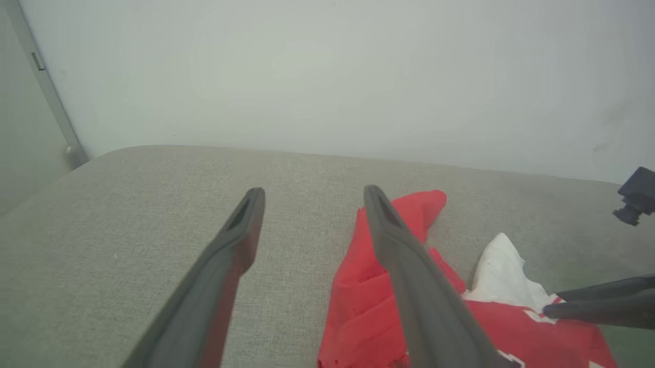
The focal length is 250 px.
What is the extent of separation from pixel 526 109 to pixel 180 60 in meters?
0.805

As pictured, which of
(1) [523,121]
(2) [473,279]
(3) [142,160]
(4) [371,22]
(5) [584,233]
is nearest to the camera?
(2) [473,279]

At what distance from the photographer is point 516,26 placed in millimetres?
494

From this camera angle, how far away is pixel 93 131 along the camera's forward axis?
2.109 feet

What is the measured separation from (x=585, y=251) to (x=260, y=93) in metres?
0.617

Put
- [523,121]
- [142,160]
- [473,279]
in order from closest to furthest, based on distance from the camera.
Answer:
[473,279]
[142,160]
[523,121]

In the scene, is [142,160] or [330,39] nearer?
[142,160]

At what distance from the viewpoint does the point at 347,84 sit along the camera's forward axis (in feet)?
1.835

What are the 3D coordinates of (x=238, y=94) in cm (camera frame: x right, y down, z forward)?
(-20.0, -19.0, 58.0)

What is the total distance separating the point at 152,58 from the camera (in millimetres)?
541

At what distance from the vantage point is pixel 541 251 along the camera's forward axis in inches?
11.11

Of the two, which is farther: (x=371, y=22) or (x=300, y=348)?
(x=371, y=22)

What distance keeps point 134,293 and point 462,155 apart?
0.700 metres

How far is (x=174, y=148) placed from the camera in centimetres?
45.5

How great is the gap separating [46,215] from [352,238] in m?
0.362

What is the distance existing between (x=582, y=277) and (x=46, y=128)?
1.029m

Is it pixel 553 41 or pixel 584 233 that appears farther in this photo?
pixel 553 41

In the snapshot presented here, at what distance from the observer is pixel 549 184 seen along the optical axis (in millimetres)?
429

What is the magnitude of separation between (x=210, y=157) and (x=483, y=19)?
1.946ft

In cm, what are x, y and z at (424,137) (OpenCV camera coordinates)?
(24.8, -9.7, 62.3)

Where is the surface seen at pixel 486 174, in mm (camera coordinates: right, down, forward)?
(289, -3, 442)

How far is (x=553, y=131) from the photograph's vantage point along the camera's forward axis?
60.5 centimetres

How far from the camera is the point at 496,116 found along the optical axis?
23.26 inches
